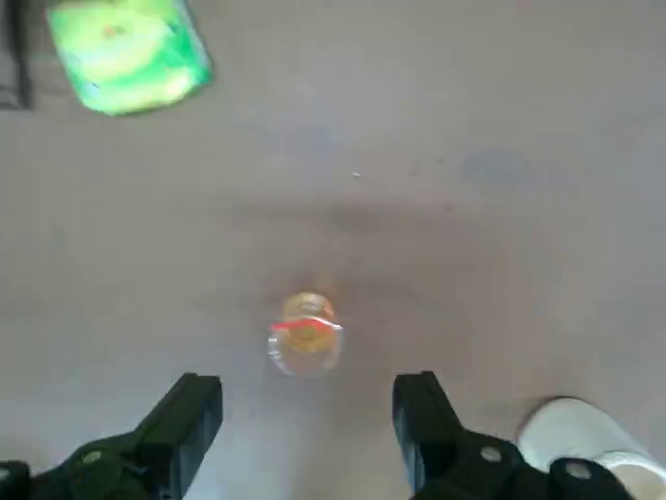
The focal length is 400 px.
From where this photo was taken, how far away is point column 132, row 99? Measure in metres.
0.437 metres

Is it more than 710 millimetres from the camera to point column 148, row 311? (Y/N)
N

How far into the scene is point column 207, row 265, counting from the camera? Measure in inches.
20.7 inches

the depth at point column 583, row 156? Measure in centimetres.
49.5 centimetres

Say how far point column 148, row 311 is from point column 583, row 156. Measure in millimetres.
596 millimetres

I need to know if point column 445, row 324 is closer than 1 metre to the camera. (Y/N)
Y

